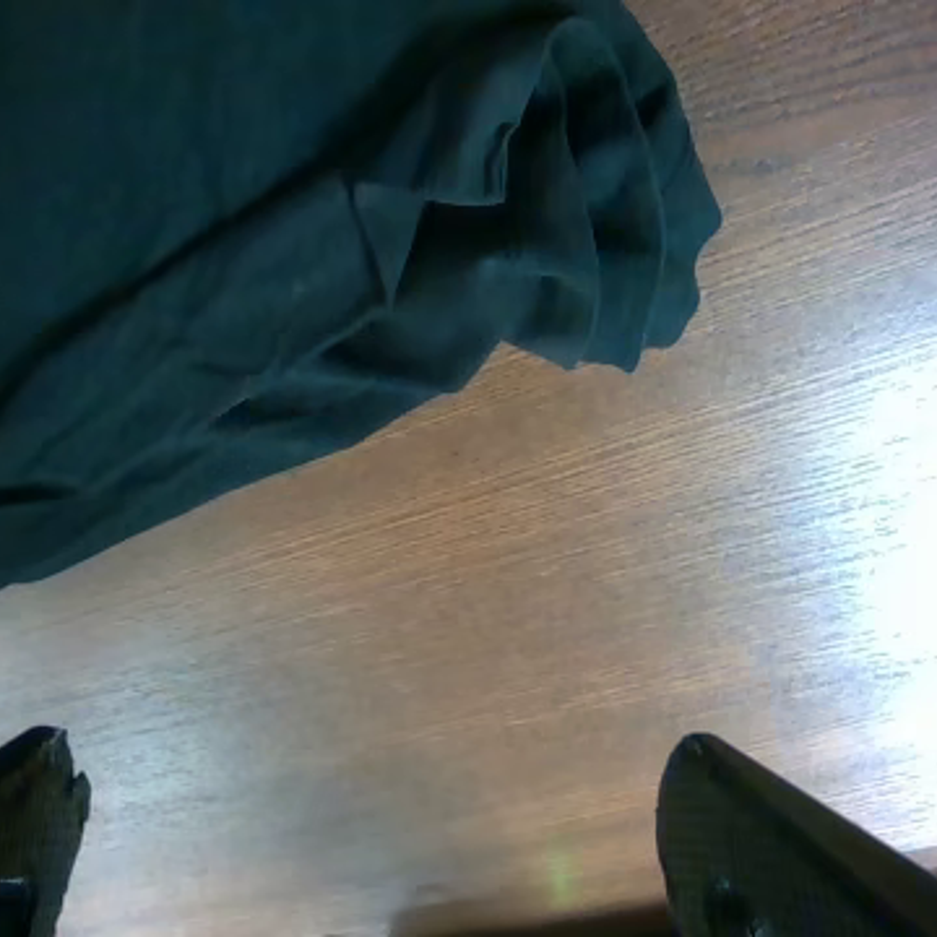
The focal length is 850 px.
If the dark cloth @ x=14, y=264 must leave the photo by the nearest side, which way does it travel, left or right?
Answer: left
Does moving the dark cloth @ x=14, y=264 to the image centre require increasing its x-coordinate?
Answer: yes
